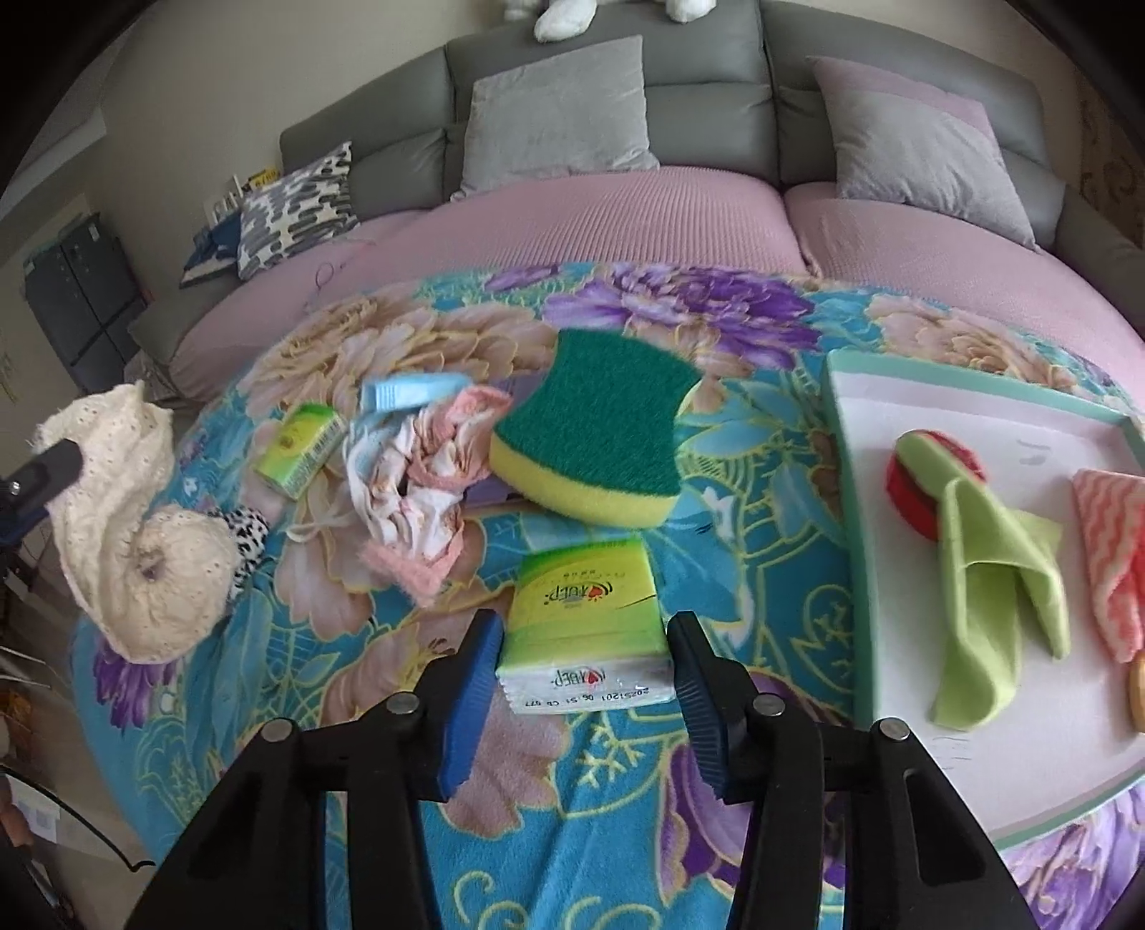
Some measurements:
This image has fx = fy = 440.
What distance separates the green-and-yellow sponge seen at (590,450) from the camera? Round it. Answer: 0.17 m
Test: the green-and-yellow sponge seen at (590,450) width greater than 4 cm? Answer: yes
